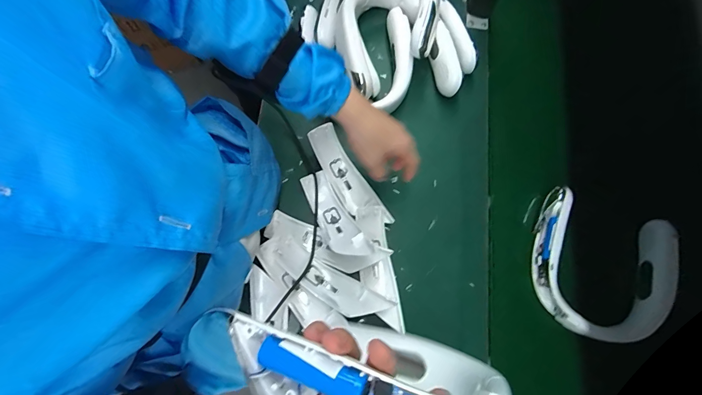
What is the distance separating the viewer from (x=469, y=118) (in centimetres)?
58.4

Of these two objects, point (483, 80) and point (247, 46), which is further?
point (483, 80)

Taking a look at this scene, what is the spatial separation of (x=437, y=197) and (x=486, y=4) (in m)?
0.41

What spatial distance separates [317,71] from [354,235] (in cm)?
23.6

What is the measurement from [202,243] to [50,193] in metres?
0.11

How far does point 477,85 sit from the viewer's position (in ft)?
1.96

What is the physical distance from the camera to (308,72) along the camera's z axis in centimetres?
35.7

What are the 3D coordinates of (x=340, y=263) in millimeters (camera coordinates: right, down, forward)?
(-15, 99, 517)

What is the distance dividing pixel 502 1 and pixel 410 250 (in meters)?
0.52

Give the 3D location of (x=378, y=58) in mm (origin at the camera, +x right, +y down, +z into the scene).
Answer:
(51, -253, 631)

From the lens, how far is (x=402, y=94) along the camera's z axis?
1.887 feet

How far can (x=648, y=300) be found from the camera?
0.51 m

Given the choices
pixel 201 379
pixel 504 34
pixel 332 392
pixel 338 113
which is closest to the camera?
pixel 332 392

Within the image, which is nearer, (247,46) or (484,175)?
(247,46)

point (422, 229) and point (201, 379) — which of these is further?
point (422, 229)

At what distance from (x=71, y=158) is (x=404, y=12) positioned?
1.876 ft

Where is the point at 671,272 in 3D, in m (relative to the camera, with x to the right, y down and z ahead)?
(0.466, 0.110, 0.504)

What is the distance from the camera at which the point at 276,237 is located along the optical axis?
501 millimetres

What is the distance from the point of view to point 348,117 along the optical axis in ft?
1.25

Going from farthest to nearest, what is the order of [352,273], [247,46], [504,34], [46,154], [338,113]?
[504,34]
[352,273]
[338,113]
[247,46]
[46,154]

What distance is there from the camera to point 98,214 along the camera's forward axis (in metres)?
0.20

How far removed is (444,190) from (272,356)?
42.1 cm

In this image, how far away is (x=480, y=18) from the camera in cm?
65.3
